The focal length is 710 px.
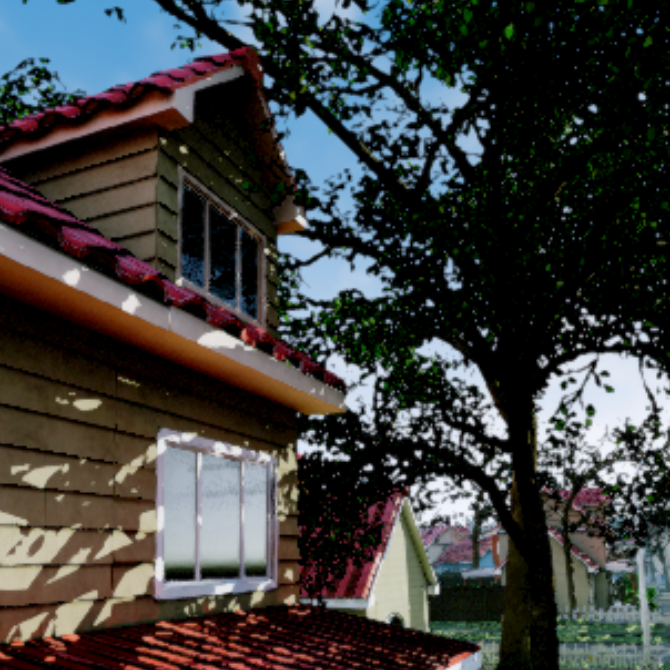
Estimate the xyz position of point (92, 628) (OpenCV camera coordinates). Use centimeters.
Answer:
(-171, 208, 476)

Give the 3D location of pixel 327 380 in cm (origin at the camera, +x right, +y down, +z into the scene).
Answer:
(-8, 56, 785)

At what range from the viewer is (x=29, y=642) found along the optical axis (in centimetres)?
422

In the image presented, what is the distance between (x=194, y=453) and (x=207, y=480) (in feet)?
1.00

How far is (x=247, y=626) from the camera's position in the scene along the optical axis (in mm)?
5791

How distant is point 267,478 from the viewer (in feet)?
24.3

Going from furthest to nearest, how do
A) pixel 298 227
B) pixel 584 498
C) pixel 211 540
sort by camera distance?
1. pixel 584 498
2. pixel 298 227
3. pixel 211 540

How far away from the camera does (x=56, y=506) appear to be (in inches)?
186

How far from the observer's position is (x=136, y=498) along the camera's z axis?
5.47 meters

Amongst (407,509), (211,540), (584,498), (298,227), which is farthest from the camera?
(584,498)

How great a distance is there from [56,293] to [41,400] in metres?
0.72

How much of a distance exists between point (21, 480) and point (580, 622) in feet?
146

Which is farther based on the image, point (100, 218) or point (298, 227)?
point (298, 227)

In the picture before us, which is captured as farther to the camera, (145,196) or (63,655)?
(145,196)

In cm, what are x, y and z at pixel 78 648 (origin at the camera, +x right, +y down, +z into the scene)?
(-163, 200, 428)

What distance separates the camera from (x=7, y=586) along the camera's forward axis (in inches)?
167

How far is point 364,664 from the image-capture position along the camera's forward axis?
5113mm

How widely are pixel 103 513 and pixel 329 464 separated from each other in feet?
19.7

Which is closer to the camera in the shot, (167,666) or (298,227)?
(167,666)

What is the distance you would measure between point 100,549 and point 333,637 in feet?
7.11

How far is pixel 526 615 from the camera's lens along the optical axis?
24.4 meters

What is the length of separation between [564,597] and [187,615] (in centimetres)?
4722

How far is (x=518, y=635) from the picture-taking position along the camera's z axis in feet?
79.2
